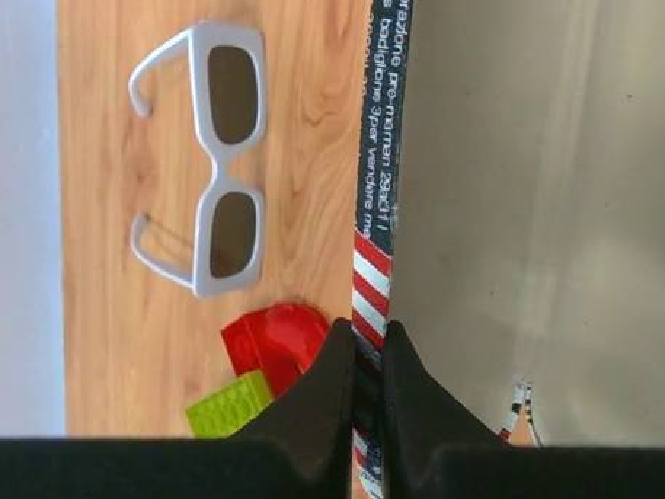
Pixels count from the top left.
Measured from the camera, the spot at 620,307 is 16.0 centimetres away.
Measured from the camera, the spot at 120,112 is 48.2 centimetres away.
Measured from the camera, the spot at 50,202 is 62.3 centimetres away.
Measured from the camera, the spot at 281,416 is 8.8 centimetres away.
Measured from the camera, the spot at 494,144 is 15.0 centimetres away.
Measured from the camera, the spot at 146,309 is 50.5 centimetres away.
